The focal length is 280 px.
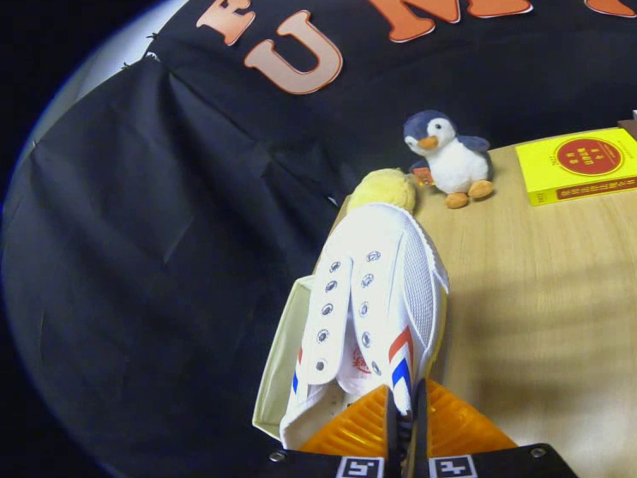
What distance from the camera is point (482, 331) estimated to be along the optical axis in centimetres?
32.1

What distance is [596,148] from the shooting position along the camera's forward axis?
11.95 inches

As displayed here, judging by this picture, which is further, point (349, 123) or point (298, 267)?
point (298, 267)

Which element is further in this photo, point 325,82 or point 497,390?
point 325,82

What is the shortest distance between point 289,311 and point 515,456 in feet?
1.304

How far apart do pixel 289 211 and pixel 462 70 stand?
904 millimetres

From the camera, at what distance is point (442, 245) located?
1.591 feet

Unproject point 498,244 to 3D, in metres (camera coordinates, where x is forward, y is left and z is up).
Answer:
(0.394, -0.292, -0.004)

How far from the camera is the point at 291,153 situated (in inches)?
42.86

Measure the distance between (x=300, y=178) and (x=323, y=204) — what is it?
0.552 feet

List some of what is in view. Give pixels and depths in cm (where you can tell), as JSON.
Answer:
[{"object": "yellow book", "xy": [587, 165], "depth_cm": 30.3}, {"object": "pale cream box", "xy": [281, 360], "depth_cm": 38.5}, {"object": "plush penguin", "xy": [453, 158], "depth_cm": 47.1}, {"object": "white shoe", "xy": [371, 308]}, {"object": "yellow soft toy", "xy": [381, 188], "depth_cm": 57.2}, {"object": "table", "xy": [620, 308], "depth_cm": 18.2}]

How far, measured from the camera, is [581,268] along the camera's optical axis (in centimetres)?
25.8

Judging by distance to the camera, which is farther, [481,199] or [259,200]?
[259,200]

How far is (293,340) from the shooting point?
1.342 ft

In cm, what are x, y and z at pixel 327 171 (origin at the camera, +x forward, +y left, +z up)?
(111.8, -2.6, 31.3)

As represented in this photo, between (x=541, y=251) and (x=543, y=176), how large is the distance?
16.5 cm

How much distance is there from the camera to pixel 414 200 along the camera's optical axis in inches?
23.44

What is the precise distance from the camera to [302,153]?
42.64 inches
